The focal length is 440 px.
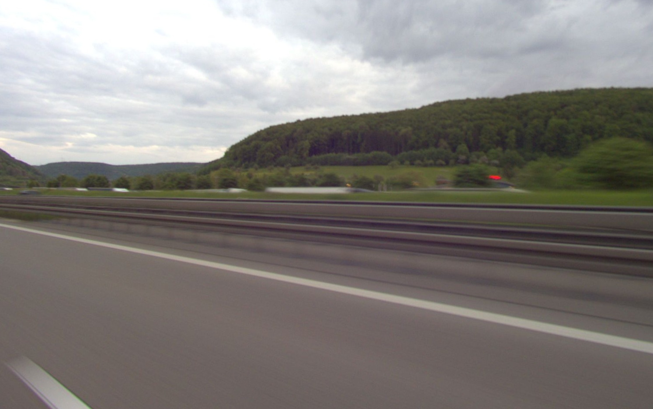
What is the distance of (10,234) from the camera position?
46.8ft

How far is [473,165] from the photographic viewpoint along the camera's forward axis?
76.7 metres

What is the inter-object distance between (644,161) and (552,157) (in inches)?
1127

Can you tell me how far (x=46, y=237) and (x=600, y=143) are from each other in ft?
175

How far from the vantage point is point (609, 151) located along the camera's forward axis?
44.7 m

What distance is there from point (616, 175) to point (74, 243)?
158ft

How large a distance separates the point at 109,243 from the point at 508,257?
32.8 feet

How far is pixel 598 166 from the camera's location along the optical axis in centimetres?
4522

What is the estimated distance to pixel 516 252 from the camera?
6023 mm

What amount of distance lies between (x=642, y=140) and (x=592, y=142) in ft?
16.4

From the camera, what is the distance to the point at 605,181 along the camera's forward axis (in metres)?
45.0

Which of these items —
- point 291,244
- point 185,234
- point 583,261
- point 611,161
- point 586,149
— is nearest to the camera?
point 583,261

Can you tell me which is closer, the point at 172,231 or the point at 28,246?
the point at 28,246

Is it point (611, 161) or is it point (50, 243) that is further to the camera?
point (611, 161)

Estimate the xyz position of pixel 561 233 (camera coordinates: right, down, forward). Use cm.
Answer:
(427, 49, 799)

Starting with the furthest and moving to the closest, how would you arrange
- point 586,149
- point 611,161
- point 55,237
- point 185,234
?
point 586,149
point 611,161
point 55,237
point 185,234

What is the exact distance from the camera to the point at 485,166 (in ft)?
248

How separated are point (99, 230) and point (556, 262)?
48.2 feet

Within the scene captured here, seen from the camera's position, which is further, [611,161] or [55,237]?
[611,161]

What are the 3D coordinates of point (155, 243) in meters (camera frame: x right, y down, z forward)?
(-4.53, 0.99, 11.56)

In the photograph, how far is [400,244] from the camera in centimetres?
720

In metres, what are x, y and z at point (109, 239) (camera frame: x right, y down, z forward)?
(-6.26, 0.98, 12.57)

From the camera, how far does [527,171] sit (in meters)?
76.4
